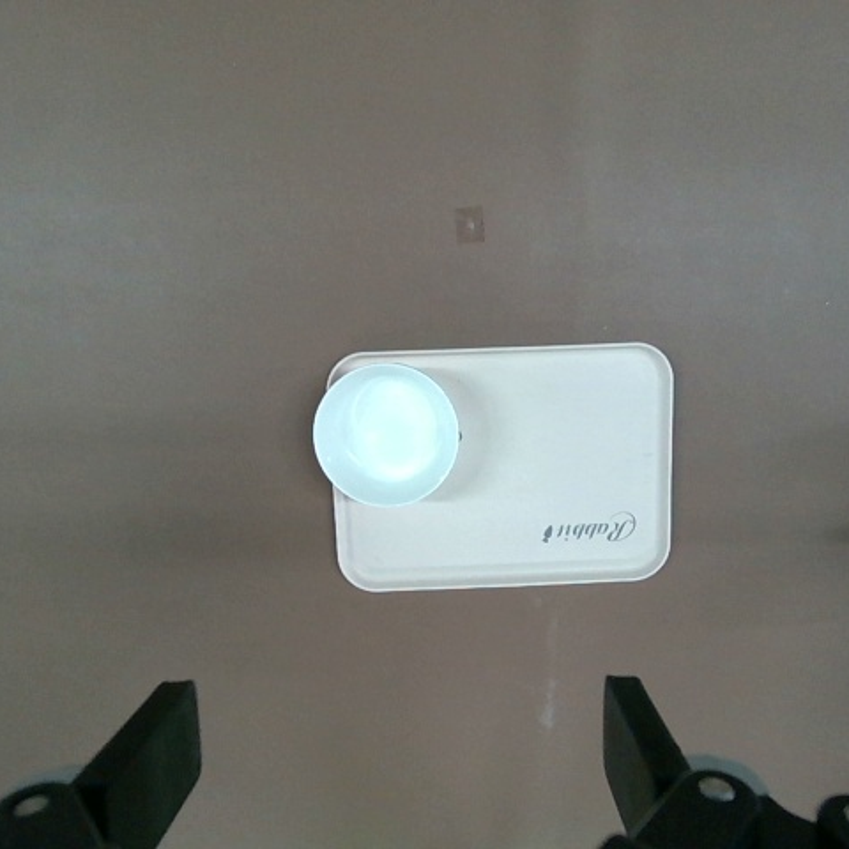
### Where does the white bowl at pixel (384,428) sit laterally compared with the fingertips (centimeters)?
4.5 cm to the left

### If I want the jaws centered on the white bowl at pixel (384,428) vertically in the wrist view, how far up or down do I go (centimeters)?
2.7 cm up

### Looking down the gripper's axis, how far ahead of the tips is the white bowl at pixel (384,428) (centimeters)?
43.7 cm

